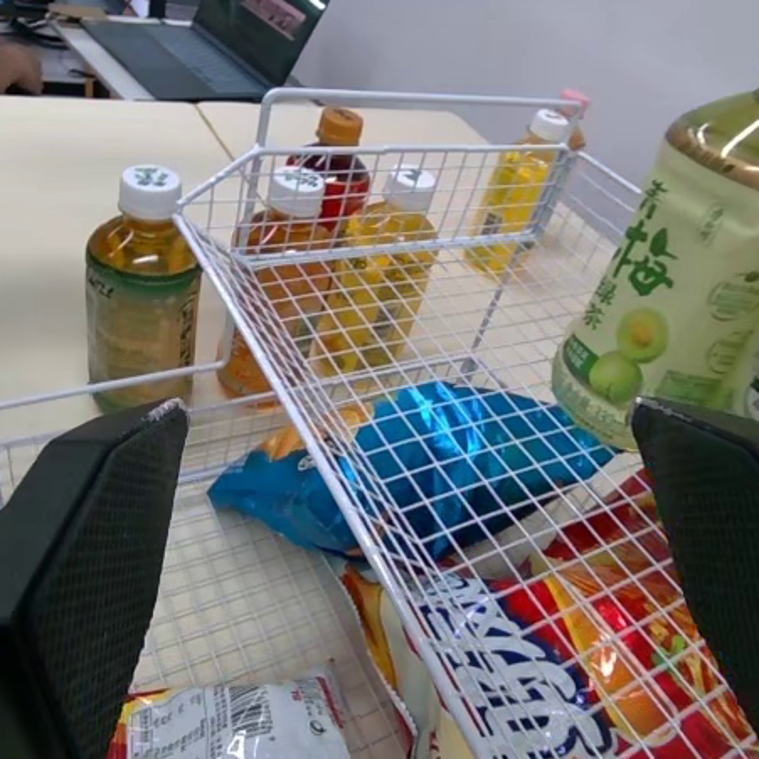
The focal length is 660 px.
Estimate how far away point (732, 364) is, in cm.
20.3
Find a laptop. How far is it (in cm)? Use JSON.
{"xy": [243, 44], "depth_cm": 119.1}
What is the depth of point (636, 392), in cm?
21.9
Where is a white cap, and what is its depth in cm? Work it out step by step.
Position in the image: (152, 191)
Endpoints: (151, 165), (151, 219)
Size in the image = 219 - 165 = 54 px
Real size ≈ 2.6 cm
Depth = focal length × real size / size in the image = 660 × 2.6 / 54 = 31.8 cm
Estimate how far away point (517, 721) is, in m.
0.219
